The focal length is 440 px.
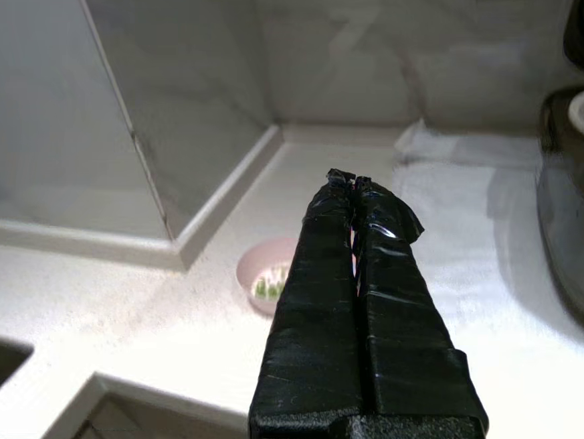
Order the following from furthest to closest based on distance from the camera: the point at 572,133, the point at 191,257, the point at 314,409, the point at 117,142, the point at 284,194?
the point at 284,194 → the point at 191,257 → the point at 117,142 → the point at 572,133 → the point at 314,409

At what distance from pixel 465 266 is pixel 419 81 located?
1.276ft

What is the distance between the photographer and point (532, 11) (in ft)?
2.200

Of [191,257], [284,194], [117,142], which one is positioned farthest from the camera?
[284,194]

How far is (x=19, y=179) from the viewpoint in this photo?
665mm

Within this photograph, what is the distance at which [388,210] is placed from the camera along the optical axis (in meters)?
0.111

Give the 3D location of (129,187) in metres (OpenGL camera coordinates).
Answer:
(-0.218, 0.043, -0.593)

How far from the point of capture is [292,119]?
92.7cm

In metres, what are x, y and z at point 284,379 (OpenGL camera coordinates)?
(-0.001, -0.026, -0.071)

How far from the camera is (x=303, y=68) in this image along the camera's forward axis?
85.4 centimetres

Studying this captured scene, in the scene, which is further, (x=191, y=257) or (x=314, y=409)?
(x=191, y=257)

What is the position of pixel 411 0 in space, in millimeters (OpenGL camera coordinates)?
(198, 363, -722)

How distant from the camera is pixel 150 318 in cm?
57.5

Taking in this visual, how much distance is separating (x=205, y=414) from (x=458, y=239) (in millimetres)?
399

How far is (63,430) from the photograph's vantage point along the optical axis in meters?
0.481

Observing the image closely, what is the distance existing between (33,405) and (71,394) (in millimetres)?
42

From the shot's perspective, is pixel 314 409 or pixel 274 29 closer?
pixel 314 409

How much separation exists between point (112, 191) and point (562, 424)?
58.7 cm

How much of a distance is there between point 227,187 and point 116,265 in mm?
213

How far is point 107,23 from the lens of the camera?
1.603 ft

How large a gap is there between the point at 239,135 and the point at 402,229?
71.4cm

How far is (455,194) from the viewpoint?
68.4cm

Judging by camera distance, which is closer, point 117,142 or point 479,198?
point 117,142
